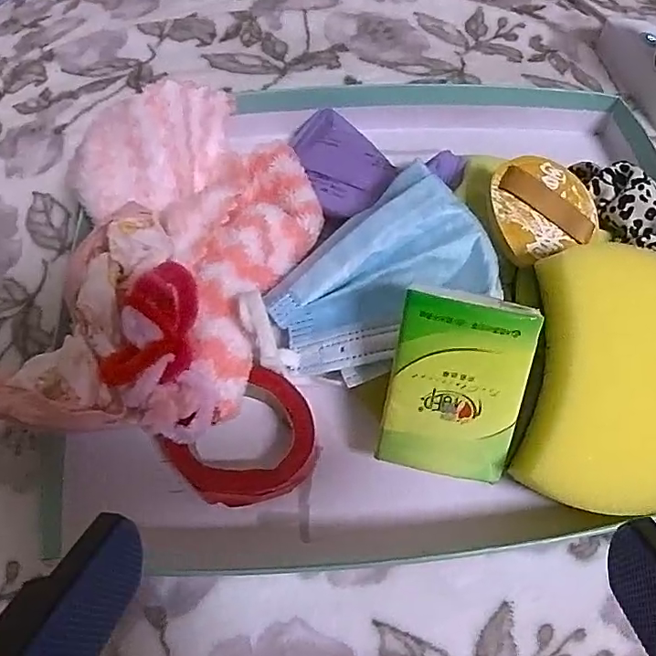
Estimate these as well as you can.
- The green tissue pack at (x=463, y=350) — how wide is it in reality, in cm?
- approximately 4.6 cm
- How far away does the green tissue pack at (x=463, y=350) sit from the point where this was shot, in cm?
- approximately 18.6 cm
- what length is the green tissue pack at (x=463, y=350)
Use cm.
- approximately 6.5 cm
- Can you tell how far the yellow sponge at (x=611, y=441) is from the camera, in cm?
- approximately 18.4 cm
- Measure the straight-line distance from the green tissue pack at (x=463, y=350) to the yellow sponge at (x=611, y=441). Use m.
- approximately 0.063 m
